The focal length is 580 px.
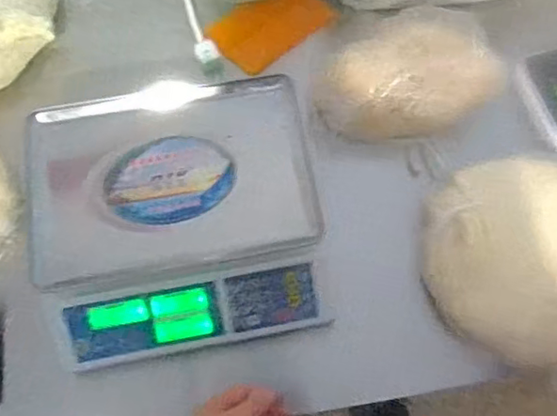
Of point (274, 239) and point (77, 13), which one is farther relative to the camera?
point (77, 13)

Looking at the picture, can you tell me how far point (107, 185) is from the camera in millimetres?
704

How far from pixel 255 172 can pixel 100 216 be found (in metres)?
0.19

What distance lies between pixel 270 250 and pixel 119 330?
0.20 m

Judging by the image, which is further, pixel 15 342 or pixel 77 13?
pixel 77 13

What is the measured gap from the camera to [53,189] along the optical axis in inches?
27.13

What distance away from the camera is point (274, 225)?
691mm

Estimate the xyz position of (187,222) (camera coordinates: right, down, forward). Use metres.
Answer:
(-0.110, 0.017, 0.716)

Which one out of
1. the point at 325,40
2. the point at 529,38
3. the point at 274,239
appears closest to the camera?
the point at 274,239

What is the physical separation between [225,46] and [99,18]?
0.19 metres

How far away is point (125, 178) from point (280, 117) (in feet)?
0.65

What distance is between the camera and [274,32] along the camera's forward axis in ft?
2.87

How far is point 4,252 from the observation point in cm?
78.4

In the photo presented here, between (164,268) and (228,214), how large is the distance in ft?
0.33

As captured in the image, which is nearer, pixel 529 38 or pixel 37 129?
pixel 37 129

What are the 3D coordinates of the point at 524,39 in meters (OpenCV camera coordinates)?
(0.431, -0.295, 0.993)

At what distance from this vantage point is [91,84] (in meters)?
0.87

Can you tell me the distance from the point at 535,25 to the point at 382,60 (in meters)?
0.37

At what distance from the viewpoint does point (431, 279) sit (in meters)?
0.74

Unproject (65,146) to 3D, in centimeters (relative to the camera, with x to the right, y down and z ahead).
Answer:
(-24.8, -7.2, 69.4)

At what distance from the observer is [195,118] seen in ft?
2.36

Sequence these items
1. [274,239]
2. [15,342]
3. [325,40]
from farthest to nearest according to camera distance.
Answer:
[325,40]
[15,342]
[274,239]

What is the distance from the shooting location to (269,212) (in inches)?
27.36
